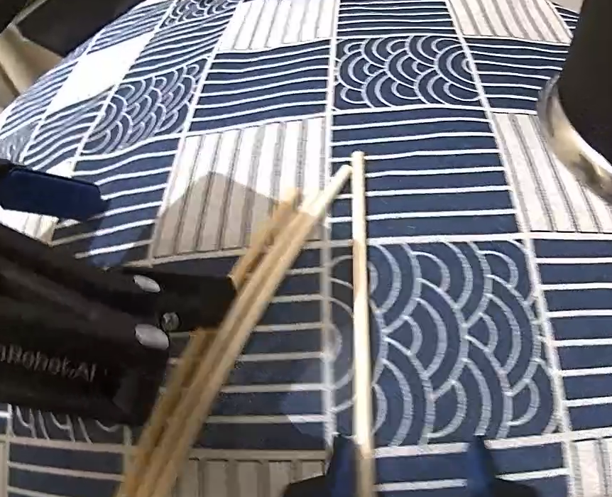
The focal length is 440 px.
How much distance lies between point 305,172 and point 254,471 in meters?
0.12

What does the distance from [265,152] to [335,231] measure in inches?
2.26

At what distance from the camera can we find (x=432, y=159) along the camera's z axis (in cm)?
17.5

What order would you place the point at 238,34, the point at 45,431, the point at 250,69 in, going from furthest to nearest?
1. the point at 238,34
2. the point at 250,69
3. the point at 45,431

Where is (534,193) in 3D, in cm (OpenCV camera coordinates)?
(8.9, -2.5, 15.6)

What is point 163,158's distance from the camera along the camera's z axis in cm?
20.9

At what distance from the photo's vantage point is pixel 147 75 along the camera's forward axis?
0.27 meters

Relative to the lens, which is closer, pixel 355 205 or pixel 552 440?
pixel 552 440

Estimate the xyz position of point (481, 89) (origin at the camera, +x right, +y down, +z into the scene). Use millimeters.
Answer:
(82, -84, 198)

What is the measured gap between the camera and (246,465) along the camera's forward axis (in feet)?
0.41

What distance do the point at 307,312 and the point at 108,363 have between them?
0.08m

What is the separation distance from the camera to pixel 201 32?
11.17 inches

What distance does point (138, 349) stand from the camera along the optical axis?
0.265 feet

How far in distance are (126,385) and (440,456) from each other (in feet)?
0.29

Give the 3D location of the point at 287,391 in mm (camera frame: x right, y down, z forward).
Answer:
(-7, 45, 134)

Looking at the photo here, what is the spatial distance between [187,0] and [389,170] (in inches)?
11.42

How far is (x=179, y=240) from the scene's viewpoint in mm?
178

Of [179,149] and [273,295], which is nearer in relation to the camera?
[273,295]

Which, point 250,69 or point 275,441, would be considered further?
point 250,69

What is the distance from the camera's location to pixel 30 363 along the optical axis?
0.247 feet

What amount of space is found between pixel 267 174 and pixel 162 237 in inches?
2.03

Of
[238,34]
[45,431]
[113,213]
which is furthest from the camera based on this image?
[238,34]

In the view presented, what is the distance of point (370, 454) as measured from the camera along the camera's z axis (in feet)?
0.39
